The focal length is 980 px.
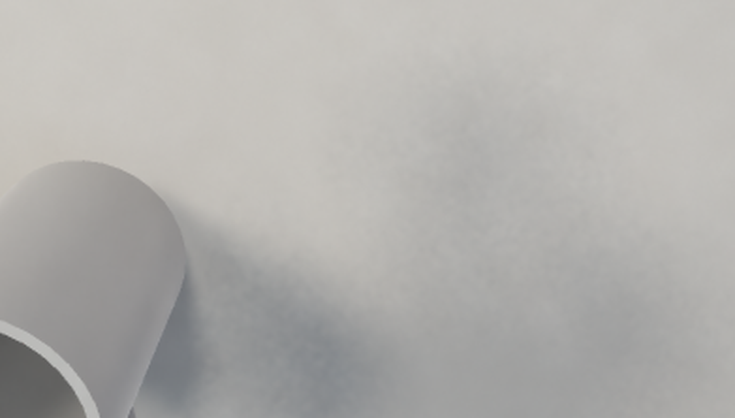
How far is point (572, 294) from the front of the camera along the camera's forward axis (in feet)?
1.098

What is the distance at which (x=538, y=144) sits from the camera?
0.316m

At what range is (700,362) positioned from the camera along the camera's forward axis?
344 millimetres

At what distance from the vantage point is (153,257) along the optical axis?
0.961 feet

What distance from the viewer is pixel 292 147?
0.316 meters

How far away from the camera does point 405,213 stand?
0.324 m

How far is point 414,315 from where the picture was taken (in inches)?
13.28

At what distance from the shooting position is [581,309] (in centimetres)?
33.7
